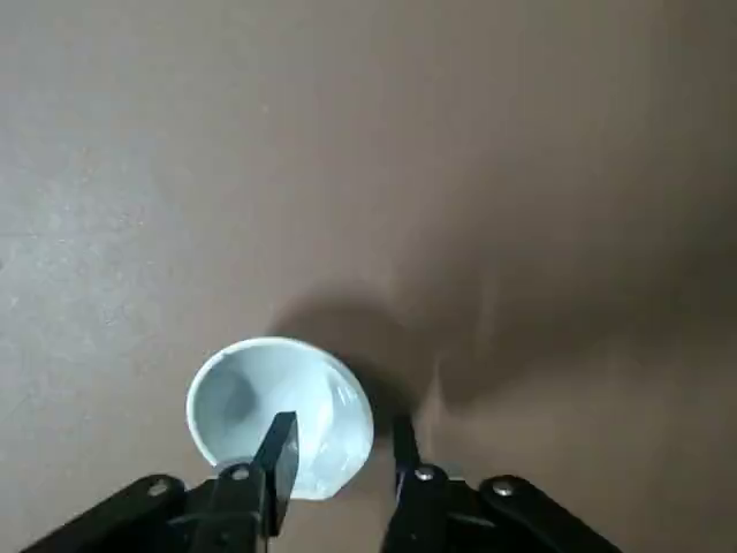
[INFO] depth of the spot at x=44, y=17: 14.0 centimetres
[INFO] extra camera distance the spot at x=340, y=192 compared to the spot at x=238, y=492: 5.0 centimetres
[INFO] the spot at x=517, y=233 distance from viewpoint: 14.9 centimetres
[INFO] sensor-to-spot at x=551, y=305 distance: 15.6 centimetres
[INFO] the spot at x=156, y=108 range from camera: 14.6 centimetres
